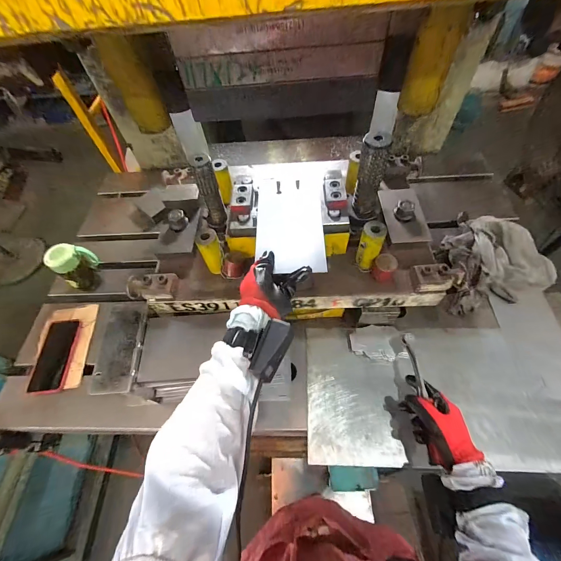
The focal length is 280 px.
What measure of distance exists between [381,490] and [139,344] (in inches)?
47.95

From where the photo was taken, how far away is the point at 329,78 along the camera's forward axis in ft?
1.047

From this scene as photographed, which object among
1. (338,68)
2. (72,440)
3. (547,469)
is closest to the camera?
(338,68)

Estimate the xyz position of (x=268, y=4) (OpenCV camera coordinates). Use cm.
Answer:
(-0.4, -9.6, 9.9)

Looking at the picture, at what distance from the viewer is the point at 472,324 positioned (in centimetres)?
62.9

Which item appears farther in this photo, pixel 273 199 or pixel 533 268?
pixel 533 268

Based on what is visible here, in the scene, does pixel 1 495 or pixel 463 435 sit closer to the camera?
pixel 463 435

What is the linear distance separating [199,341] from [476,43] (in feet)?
3.138

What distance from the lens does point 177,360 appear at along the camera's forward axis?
554 mm

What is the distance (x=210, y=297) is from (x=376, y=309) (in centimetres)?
33.4

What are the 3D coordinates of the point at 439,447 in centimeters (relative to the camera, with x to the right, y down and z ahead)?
(23.8, 25.1, 42.7)

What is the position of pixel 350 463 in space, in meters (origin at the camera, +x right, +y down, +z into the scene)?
(0.125, 0.328, 0.509)

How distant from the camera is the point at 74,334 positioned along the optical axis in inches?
26.27

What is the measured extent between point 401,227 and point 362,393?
0.345 m

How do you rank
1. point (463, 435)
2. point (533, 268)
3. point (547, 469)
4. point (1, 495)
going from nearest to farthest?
point (463, 435), point (547, 469), point (533, 268), point (1, 495)

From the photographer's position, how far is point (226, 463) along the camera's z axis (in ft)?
0.948

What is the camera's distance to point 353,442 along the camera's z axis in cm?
52.8

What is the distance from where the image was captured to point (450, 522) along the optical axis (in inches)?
15.39

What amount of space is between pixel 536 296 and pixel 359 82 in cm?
63.9

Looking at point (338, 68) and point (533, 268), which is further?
point (533, 268)

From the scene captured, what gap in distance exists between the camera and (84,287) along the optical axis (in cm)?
73.2

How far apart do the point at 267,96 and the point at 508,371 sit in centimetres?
66.3

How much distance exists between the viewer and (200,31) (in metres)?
0.285
